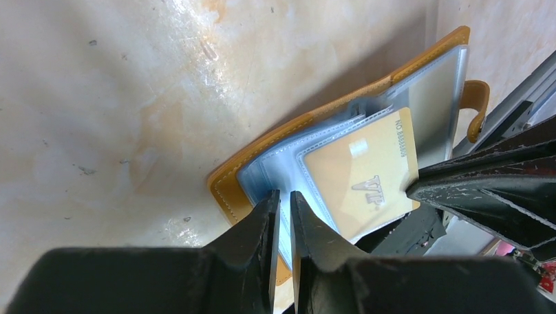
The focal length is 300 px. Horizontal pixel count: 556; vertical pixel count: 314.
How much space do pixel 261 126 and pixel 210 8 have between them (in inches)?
2.04

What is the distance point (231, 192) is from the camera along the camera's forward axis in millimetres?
134

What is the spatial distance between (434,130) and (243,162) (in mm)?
113

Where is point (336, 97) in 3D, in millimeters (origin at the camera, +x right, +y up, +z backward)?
(31, 31, -156)

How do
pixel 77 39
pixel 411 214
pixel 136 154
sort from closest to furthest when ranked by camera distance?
pixel 77 39, pixel 136 154, pixel 411 214

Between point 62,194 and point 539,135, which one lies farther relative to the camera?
point 539,135

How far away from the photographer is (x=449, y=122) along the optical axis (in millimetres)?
173

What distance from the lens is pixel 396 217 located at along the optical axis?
0.185 m

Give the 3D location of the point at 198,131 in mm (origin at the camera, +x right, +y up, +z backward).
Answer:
(-31, 10, -116)

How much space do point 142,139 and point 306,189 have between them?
0.082 meters

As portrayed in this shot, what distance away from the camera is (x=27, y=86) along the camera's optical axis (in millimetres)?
80

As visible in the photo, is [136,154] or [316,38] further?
[316,38]

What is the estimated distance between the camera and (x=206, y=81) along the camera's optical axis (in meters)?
0.110

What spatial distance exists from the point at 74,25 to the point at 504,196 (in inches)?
7.93

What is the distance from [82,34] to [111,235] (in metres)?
0.070

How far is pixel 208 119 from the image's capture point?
0.382ft

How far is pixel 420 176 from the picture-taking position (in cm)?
17.2

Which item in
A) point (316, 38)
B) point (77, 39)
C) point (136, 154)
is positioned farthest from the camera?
point (316, 38)

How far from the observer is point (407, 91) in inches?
5.75

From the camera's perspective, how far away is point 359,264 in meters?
0.034

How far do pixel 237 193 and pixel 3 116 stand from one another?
84mm

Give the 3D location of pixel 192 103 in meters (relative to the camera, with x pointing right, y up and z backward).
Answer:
(-0.031, 0.020, -0.110)

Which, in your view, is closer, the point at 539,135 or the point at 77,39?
the point at 77,39
